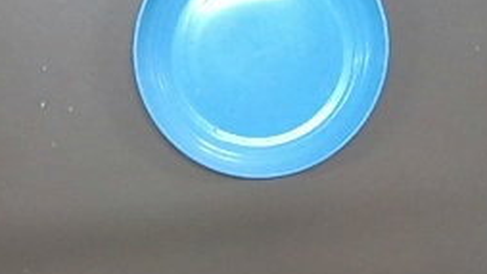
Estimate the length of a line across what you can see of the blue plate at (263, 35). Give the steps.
True span ≈ 19.8 cm
Edges: (135, 48), (388, 48)
Span in pixels = 388 − 135 = 253 px
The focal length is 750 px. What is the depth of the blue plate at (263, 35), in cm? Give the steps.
Distance from the camera = focal length × true span ÷ span in pixels = 750 × 19.8 ÷ 253 = 58.7 cm
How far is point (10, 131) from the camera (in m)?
0.616
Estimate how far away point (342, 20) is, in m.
0.586
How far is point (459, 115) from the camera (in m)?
0.608
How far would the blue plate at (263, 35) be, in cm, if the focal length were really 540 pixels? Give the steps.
Distance from the camera = focal length × true span ÷ span in pixels = 540 × 19.8 ÷ 253 = 42.3 cm
